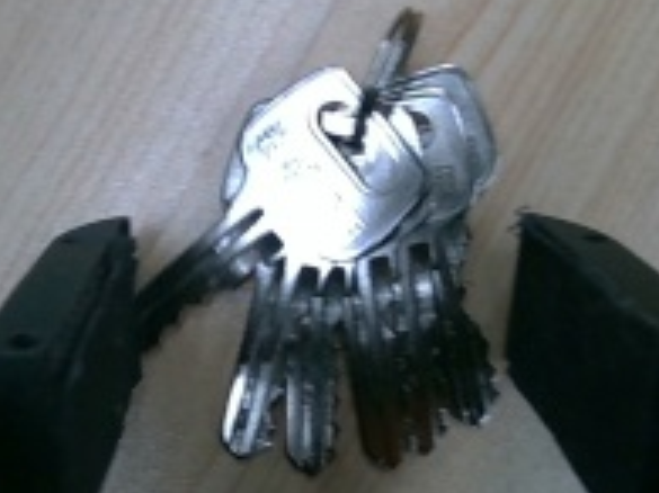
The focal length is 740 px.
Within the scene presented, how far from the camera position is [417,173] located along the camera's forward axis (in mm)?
107

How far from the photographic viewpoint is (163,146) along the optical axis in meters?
0.108

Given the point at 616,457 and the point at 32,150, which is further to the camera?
the point at 32,150

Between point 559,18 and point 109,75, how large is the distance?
0.068 m

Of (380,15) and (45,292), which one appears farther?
(380,15)

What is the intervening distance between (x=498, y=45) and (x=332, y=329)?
0.049 meters

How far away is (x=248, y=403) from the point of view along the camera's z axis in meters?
0.107

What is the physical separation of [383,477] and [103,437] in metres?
0.047

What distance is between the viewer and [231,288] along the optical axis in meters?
0.108

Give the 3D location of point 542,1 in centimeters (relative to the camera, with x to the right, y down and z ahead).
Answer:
(3.2, -3.7, 11.3)

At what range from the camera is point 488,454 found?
0.363 ft

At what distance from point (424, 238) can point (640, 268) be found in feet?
0.106

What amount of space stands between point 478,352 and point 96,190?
0.061 m

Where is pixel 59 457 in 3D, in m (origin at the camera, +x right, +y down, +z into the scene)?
(-0.025, 0.019, 0.065)

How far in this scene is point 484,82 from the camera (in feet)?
0.367

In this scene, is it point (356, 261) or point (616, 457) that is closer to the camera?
point (616, 457)

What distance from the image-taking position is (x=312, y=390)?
107mm

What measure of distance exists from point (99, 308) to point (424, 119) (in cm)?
5.6

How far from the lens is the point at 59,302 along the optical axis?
71mm

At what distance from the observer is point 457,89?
0.110 metres

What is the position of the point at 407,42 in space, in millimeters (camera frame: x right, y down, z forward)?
(11, -31, 111)
